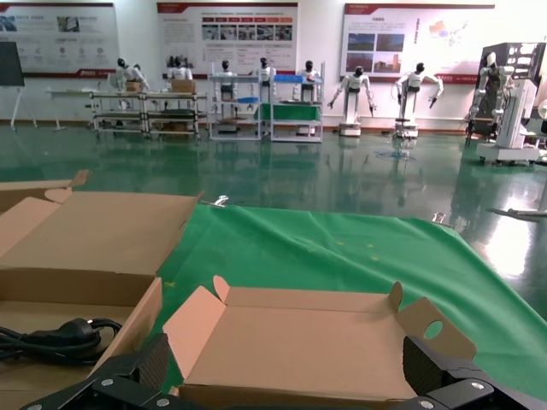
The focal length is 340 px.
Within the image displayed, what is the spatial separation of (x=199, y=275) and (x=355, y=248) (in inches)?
11.33

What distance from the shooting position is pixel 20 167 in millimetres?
3397

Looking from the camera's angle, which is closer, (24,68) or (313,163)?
(313,163)

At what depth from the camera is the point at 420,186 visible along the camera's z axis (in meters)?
3.182

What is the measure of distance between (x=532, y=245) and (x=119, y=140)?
187.73 inches

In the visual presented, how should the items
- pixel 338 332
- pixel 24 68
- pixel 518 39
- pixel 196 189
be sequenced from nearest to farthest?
pixel 338 332 → pixel 196 189 → pixel 518 39 → pixel 24 68

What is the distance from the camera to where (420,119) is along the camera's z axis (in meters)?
4.904

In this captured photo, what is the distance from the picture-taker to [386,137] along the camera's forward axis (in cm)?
489.2

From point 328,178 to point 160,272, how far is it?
2882mm

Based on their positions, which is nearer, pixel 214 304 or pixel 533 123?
pixel 214 304

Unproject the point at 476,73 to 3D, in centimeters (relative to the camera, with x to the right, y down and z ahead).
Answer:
(281.4, -185.5, 463.0)

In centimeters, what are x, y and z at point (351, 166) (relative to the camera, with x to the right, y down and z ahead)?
(84.1, -44.3, 368.5)

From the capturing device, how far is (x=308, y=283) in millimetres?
520

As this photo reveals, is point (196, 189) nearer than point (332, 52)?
Yes

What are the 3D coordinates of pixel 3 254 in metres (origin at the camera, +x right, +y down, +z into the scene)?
(-0.381, 0.067, 0.464)

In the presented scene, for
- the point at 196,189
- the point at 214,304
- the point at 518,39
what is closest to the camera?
the point at 214,304

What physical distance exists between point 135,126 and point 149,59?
3.693 feet

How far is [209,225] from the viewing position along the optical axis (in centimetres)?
71.0

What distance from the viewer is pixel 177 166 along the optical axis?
139.22 inches

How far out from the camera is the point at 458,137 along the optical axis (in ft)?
16.219

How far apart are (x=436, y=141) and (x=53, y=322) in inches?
199.61

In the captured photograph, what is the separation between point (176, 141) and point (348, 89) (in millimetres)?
2452

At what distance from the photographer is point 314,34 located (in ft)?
15.916
